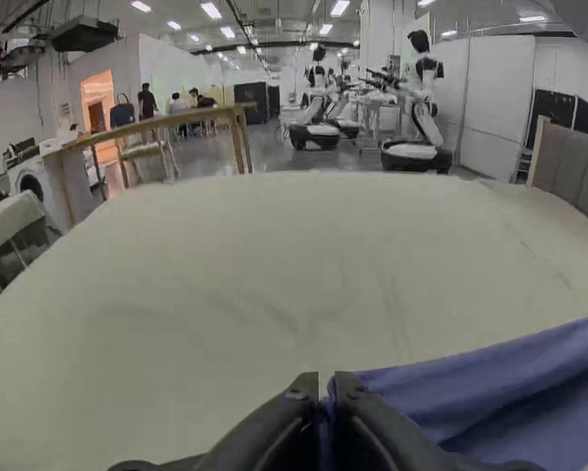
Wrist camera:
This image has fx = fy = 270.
Which is nearer to us in this shot, the point at (255, 355) or the point at (499, 267)? the point at (255, 355)
How far away does the point at (202, 389) sit from the point where this was shot? roughly 26.5 cm
Say which is nearer to the lens: the point at (366, 96) or the point at (172, 406). the point at (172, 406)
Find the distance between the point at (199, 119) and the camera. roughly 160.4 cm
How far does the point at (175, 203) lie from the point of view of this shot? roughly 83.6 cm
